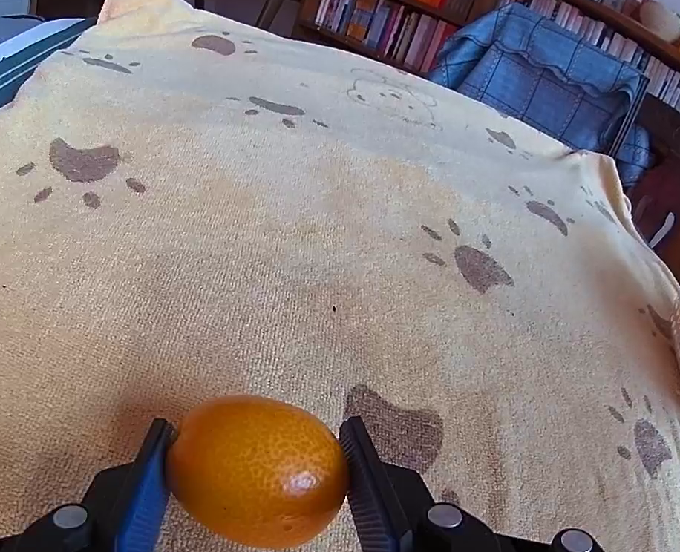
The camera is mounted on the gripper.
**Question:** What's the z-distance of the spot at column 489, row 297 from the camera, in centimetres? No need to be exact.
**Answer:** 25

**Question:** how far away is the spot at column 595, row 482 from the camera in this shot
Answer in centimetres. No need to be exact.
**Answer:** 18

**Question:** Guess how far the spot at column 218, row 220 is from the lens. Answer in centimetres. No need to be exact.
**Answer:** 21

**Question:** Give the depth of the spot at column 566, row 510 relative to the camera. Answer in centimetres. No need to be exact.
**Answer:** 16

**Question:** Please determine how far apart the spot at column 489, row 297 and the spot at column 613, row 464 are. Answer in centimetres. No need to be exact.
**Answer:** 12

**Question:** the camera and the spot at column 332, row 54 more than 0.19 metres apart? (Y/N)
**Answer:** Y

